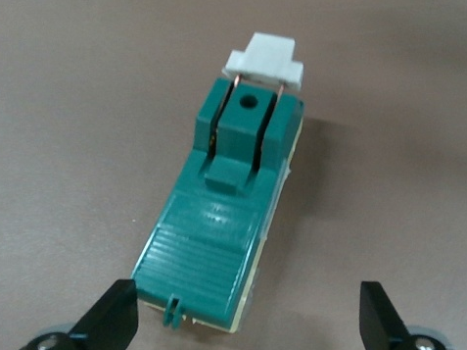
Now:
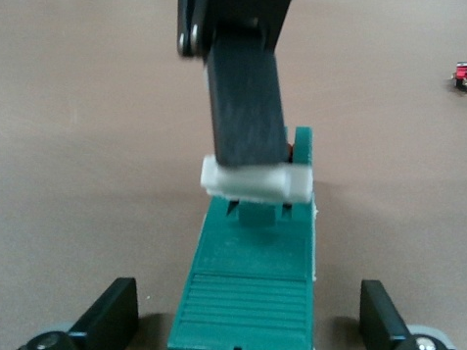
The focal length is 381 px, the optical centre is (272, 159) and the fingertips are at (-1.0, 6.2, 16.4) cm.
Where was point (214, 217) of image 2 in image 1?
[187, 174]
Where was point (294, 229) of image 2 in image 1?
[251, 199]
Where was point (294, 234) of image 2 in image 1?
[248, 204]
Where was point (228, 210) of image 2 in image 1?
[202, 167]
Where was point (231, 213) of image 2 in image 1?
[203, 171]
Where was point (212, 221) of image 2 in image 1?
[185, 178]
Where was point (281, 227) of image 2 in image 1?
[239, 196]
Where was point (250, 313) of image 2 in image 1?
[191, 273]
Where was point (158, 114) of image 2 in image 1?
[176, 17]
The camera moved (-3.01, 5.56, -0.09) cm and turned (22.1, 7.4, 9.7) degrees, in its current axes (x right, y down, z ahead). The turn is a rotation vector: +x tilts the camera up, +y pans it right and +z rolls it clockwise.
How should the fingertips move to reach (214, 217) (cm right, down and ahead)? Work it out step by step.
In image 1: (187, 174)
Lens distortion: small
Without the rotation = (187, 174) rotated by (-22.1, -7.4, -9.7) degrees = (139, 357)
Shift in y = 357 - 217 = 140 px
Pixels from centre = 357 - 159 = 198 px
Depth = (focal length * move down - pixels from centre * move ahead) / shift = (381 * 5.56 - 198 * (-0.09)) / 140 = (2118.36 - (-17.82)) / 140 = 2136.18 / 140 = 15.3 cm
Right of the camera = (x - centre x) * depth / focal length = (214 - 272) * 15.3 / 381 = -2.3 cm
Down from the camera = (y - centre y) * depth / focal length = (217 - 159) * 15.3 / 381 = 2.3 cm
Offset = (right, down, depth) - fingertips = (-2.3, 2.3, 15.3) - (-1.0, 6.2, 16.4) = (-1.3, -3.9, -1.1) cm
Between the fingers? no
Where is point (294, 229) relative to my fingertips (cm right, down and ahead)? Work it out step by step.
In image 1: (251, 199)
Lens distortion: small
Without the rotation = (251, 199) rotated by (-22.1, -7.4, -9.7) degrees = (217, 372)
Shift in y = 372 - 229 = 143 px
Pixels from centre = 372 - 159 = 213 px
Depth = (focal length * move down - pixels from centre * move ahead) / shift = (381 * 5.56 - 213 * (-0.09)) / 143 = (2118.36 - (-19.17)) / 143 = 2137.53 / 143 = 14.9 cm
Right of the camera = (x - centre x) * depth / focal length = (294 - 272) * 14.9 / 381 = 0.9 cm
Down from the camera = (y - centre y) * depth / focal length = (229 - 159) * 14.9 / 381 = 2.7 cm
Offset = (right, down, depth) - fingertips = (0.9, 2.7, 14.9) - (-1.0, 6.2, 16.4) = (1.9, -3.5, -1.5) cm
Between the fingers? no
